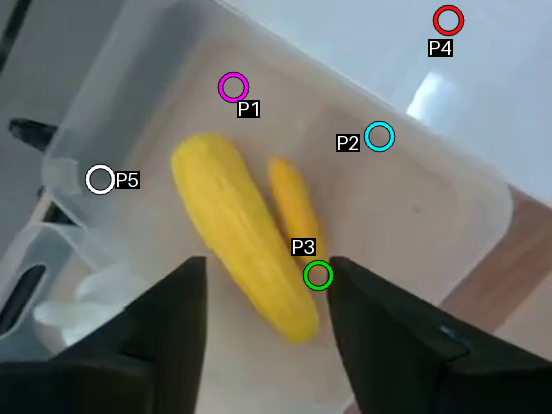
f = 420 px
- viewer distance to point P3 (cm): 23.0
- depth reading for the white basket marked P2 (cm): 22.2
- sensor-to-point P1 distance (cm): 24.7
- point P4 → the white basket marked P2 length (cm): 6.3
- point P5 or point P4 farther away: point P5
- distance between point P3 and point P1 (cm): 11.9
